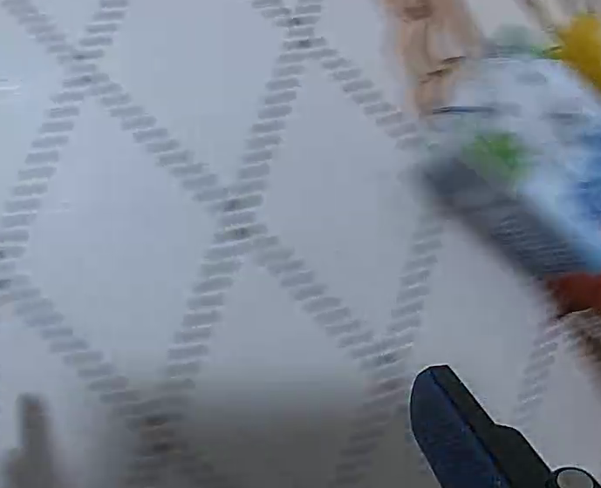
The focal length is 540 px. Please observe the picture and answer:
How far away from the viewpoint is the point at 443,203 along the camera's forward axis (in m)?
0.143

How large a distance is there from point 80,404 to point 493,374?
10.9 centimetres

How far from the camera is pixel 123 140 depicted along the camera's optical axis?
0.122m

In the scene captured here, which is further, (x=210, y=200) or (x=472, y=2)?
(x=472, y=2)

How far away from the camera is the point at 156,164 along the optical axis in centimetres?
12.4

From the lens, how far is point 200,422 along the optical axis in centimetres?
12.0

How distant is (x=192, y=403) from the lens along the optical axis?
0.393ft

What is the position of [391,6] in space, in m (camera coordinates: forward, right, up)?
(0.147, 0.029, 0.070)

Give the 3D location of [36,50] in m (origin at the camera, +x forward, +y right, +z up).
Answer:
(0.118, -0.067, 0.050)

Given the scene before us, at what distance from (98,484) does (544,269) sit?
13.4 cm

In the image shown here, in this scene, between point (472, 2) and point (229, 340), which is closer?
point (229, 340)

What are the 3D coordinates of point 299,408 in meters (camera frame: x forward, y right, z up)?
(0.126, 0.001, -0.040)

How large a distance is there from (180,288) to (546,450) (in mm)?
121

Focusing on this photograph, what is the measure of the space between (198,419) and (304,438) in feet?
0.088

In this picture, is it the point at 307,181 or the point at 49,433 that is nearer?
the point at 49,433

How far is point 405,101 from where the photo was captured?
0.144m

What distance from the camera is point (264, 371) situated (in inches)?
4.93

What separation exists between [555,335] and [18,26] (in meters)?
0.176

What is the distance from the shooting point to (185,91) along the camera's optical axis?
128mm

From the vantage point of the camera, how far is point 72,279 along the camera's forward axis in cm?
11.6

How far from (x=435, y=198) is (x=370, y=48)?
45 millimetres
